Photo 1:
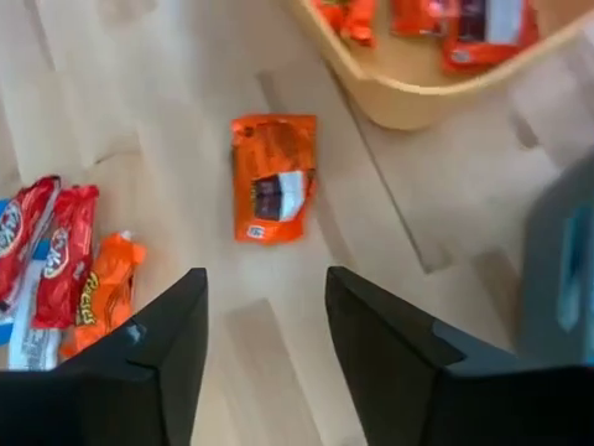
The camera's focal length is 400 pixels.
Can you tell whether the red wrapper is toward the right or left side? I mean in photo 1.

left

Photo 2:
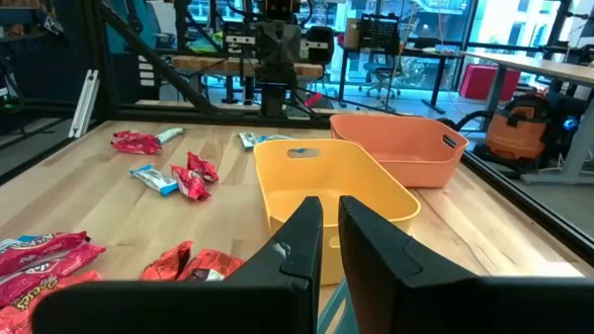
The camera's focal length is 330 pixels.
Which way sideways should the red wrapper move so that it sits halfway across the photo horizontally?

right

